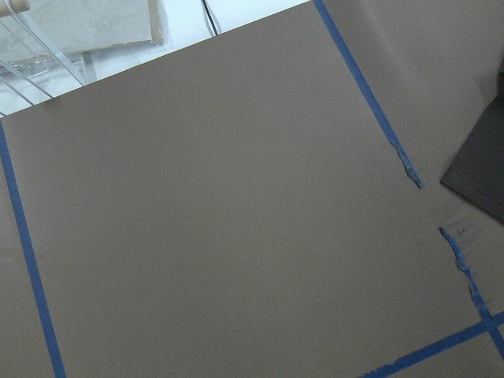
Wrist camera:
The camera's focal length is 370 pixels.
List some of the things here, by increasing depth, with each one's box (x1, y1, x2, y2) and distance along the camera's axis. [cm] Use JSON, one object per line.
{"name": "blue tape strip", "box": [362, 322, 487, 378], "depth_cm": 34.7}
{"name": "blue tape strip", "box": [492, 312, 504, 326], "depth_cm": 35.2}
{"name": "blue tape strip", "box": [439, 228, 504, 360], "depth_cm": 35.5}
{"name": "blue tape strip", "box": [0, 122, 66, 378], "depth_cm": 37.6}
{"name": "black fabric", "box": [441, 85, 504, 224], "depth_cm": 38.6}
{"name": "clear plastic sheet", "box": [0, 0, 163, 62], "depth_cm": 55.0}

